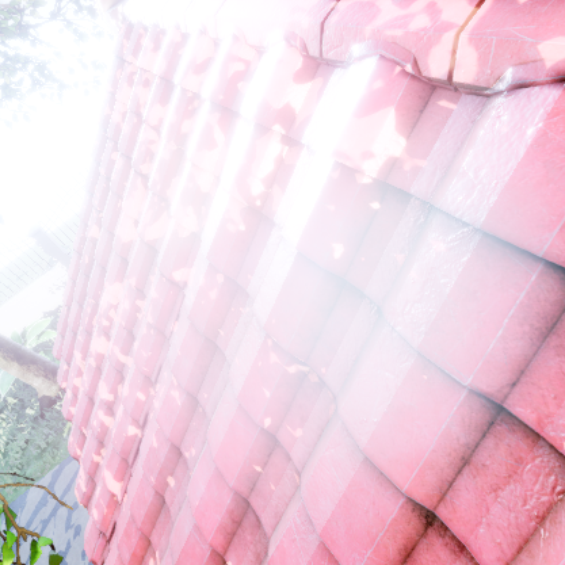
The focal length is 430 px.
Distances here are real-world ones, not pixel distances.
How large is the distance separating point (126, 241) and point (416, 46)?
3.05 m

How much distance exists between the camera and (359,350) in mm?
1692

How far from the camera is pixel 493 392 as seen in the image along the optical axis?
4.22 feet

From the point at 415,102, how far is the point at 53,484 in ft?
33.3

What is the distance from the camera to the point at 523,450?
128 centimetres

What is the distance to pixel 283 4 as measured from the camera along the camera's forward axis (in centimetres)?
202

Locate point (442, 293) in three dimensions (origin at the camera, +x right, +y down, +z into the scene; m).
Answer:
(0.46, 0.02, 1.34)

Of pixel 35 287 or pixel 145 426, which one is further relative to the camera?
pixel 35 287

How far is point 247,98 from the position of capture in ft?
7.75

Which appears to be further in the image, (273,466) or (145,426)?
(145,426)

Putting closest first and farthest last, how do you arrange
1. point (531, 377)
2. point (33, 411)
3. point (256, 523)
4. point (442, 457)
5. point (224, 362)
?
1. point (531, 377)
2. point (442, 457)
3. point (256, 523)
4. point (224, 362)
5. point (33, 411)

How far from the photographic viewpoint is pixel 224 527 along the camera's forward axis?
7.65 feet

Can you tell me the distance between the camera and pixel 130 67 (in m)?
4.00

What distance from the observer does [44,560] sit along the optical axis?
804 centimetres

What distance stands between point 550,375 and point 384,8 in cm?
132

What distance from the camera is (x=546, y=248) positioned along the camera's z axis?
3.73ft

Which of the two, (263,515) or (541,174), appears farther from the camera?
(263,515)

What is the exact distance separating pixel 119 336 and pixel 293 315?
2.39 m

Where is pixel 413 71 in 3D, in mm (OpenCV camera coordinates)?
(450, -736, 1469)

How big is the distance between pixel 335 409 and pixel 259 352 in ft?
1.44

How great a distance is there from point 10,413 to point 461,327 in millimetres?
12079

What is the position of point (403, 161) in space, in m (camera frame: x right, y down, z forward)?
(0.42, -0.43, 1.54)

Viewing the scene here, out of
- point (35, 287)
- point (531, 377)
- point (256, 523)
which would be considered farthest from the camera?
point (35, 287)
